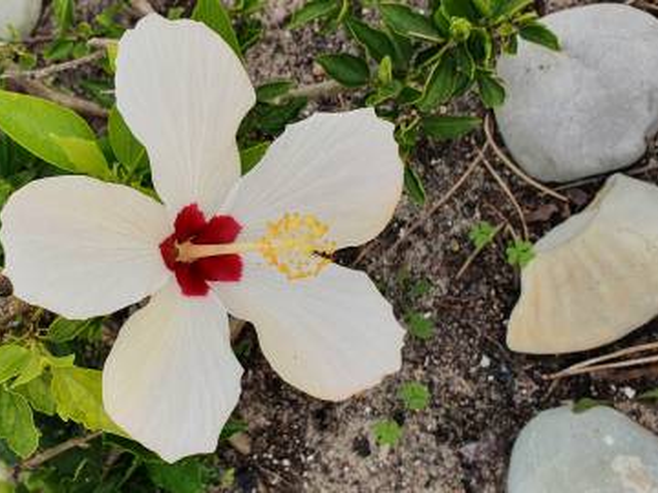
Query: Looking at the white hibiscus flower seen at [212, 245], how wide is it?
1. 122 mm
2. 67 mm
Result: 1.
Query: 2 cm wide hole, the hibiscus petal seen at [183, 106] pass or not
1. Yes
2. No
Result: 2.
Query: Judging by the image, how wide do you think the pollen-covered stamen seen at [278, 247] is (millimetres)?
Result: 17 mm
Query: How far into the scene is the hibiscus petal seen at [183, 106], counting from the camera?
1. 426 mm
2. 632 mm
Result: 1.
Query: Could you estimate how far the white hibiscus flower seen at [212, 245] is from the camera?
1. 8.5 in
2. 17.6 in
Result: 2.
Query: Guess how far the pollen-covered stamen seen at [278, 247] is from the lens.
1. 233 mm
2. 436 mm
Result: 2.
